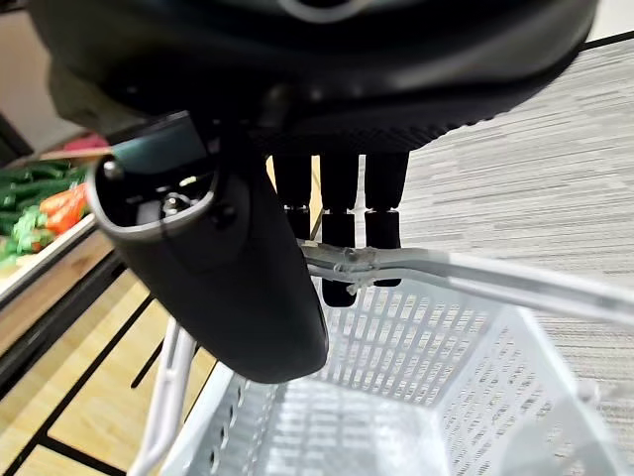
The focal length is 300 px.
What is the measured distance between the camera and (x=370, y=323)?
13.87 inches

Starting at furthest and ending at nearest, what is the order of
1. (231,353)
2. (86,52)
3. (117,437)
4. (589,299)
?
(117,437) → (589,299) → (231,353) → (86,52)

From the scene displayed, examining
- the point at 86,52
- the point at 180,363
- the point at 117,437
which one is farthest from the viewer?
the point at 117,437

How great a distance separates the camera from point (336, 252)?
0.335ft

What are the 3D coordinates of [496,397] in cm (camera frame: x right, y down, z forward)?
(16.3, 13.5, 26.9)

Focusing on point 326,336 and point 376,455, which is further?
point 376,455

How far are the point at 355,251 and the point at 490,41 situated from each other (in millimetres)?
66

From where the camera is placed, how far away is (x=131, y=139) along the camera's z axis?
0.050 m

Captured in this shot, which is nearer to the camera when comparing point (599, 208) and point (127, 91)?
point (127, 91)

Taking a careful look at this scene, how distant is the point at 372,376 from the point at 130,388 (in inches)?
18.49

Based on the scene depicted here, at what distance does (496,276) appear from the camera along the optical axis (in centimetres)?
10.1

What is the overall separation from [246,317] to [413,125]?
55 millimetres

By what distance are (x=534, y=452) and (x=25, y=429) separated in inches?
23.92

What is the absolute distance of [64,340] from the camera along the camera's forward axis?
469mm

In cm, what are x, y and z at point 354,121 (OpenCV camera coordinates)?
(0.8, -2.6, 6.2)

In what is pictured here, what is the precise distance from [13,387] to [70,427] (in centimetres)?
11.7

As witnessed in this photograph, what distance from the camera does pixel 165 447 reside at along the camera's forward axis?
163 mm

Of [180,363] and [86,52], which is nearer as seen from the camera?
[86,52]

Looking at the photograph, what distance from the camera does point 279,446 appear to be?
343 mm

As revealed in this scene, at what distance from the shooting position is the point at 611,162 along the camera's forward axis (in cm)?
118.0

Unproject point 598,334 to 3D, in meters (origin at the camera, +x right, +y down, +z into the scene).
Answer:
(0.679, 0.211, 0.712)

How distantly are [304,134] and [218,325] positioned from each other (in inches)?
1.75

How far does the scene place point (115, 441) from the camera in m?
0.526
